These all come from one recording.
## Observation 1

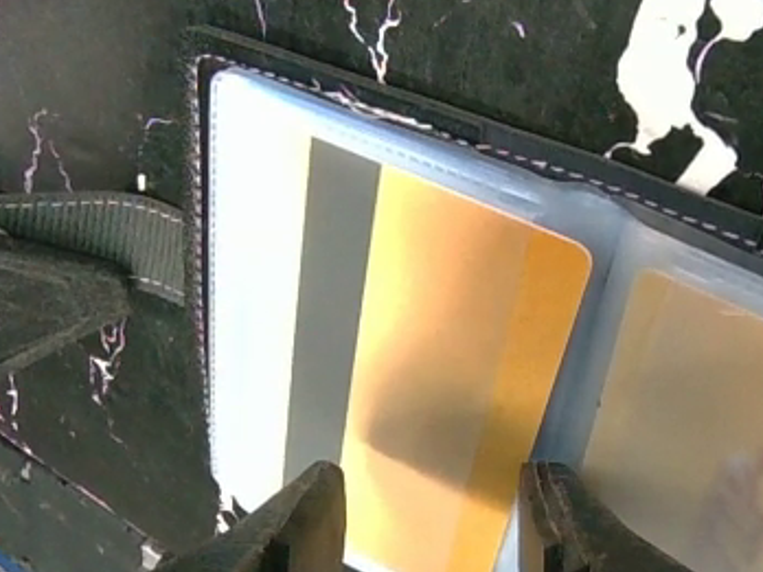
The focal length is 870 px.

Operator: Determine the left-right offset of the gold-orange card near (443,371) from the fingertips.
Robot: Right by 0.1 inches.
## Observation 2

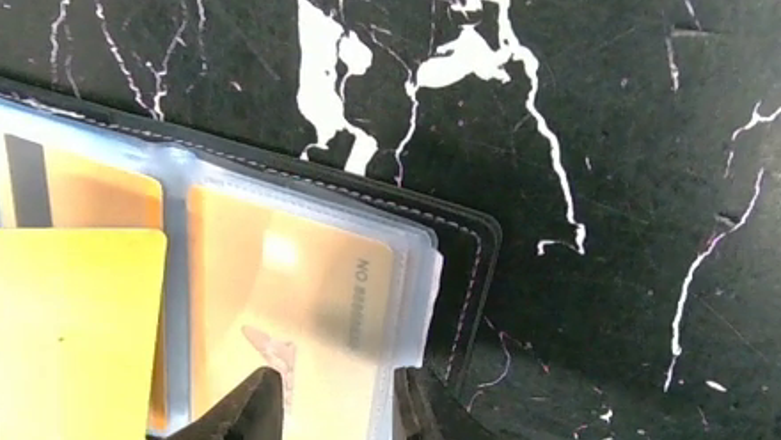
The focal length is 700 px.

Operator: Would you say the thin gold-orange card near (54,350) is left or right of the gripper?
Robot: Left.
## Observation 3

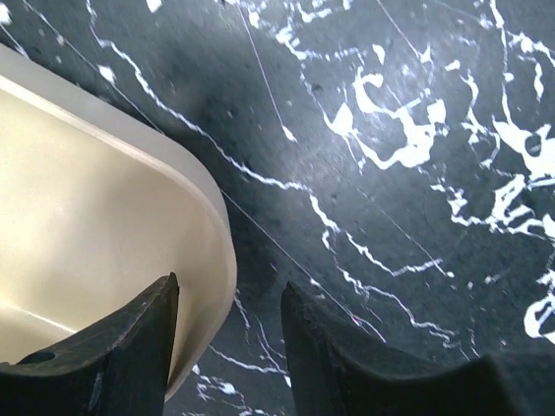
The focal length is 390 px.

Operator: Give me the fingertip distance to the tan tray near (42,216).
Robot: 3.0 inches.
